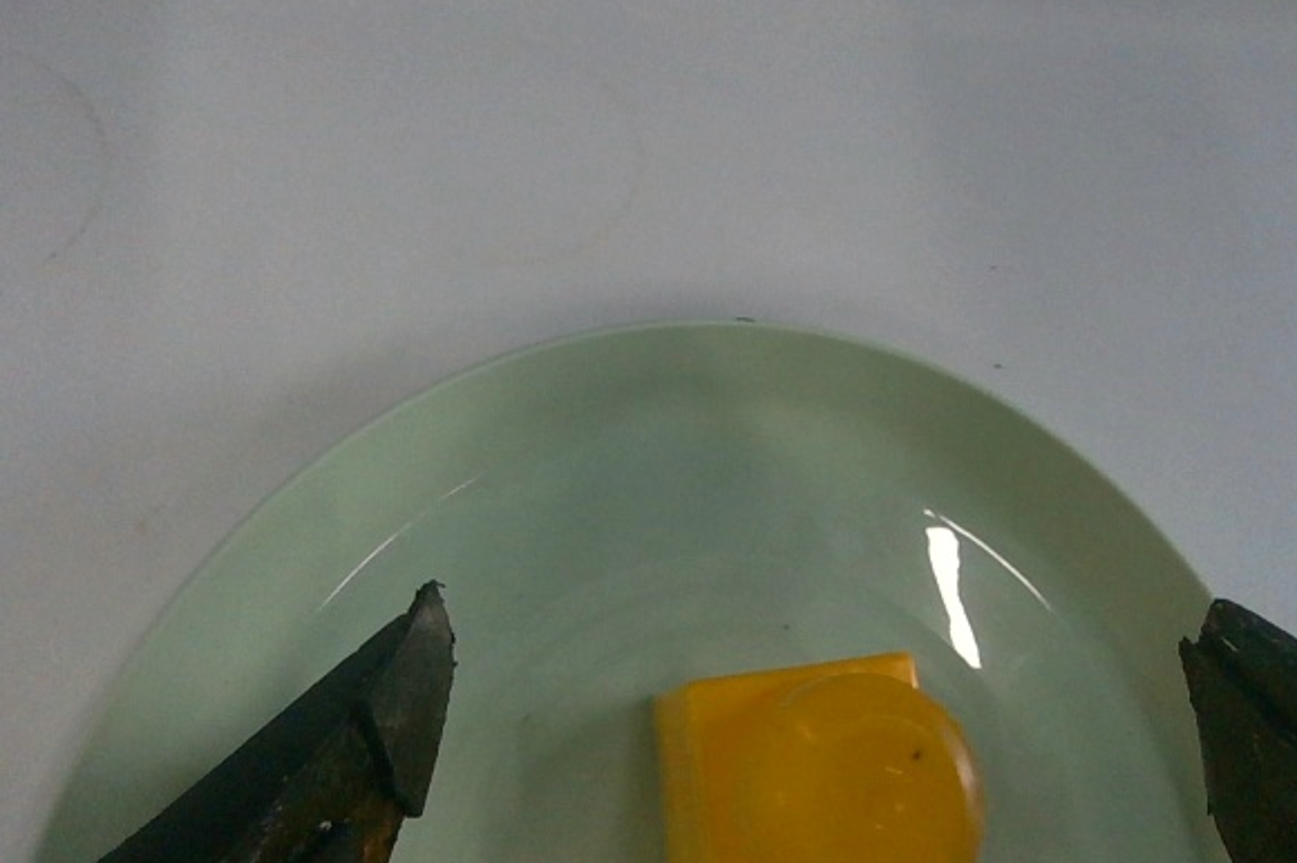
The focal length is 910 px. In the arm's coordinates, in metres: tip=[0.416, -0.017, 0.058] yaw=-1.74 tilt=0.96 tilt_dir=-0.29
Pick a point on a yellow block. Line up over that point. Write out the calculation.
Yellow block: at (828, 805)
Spot straight below the gripper: (810, 649)
Error right in the picture ~ 0.000 m
Error up in the picture ~ -0.016 m
Picture right, in the arm's axes = (cos(yaw), sin(yaw)) = (cos(-1.74), sin(-1.74)) = (-0.168, -0.986)
Picture up, in the arm's axes = (-sin(yaw), cos(yaw)) = (0.986, -0.168)
Move = error right * picture right + error up * picture up = 0.000 * (-0.168, -0.986) + (-0.016) * (0.986, -0.168) = (-0.016, 0.003) m
Goal = tip + move = (0.416, -0.017) + (-0.016, 0.003) = (0.400, -0.014) m
Length of the move = sqrt((-0.016)**2 + 0.003**2) = 0.016 m
Already lined up (within 0.02 m)? 0.016 < 0.02, so yes
